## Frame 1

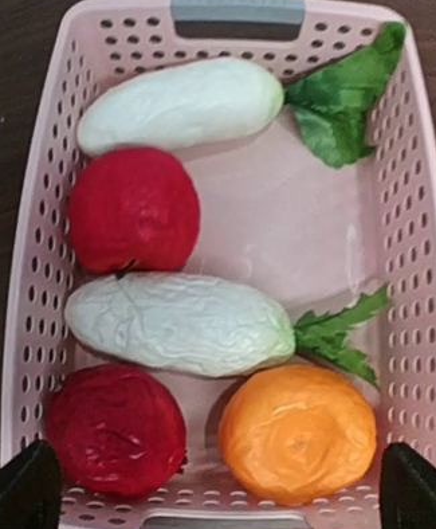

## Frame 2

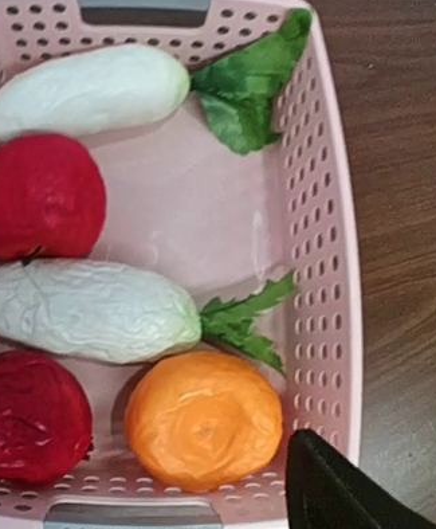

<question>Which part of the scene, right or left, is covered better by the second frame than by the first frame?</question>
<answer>right</answer>
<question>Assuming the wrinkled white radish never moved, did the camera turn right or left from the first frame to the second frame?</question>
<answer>right</answer>
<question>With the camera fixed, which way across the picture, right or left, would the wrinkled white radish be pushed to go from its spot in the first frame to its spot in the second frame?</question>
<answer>left</answer>
